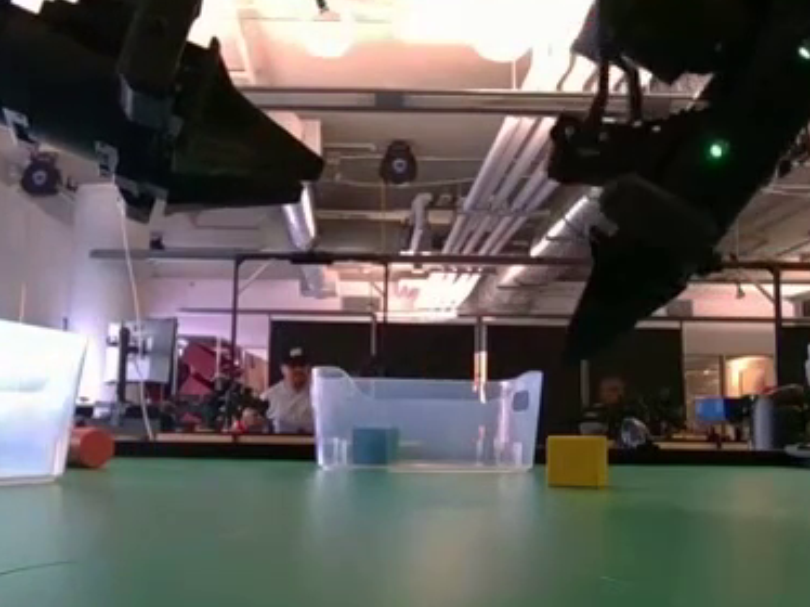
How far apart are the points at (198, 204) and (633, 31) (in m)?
0.250
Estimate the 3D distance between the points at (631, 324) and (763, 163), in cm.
10.5
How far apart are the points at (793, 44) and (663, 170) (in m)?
0.081
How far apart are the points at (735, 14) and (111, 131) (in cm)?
32.0
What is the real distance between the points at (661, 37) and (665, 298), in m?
0.136
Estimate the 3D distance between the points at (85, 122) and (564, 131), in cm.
24.5
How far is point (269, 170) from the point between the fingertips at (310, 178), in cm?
3.9
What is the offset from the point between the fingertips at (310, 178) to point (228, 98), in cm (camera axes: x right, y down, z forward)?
-3.6, -2.6, -4.6
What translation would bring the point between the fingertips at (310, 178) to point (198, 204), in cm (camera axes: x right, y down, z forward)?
-6.3, 1.1, 1.3
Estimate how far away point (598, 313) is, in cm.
38.1
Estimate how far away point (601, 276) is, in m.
0.374
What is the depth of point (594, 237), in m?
0.359
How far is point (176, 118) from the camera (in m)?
0.314
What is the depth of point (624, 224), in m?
0.327
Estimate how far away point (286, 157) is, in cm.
35.0
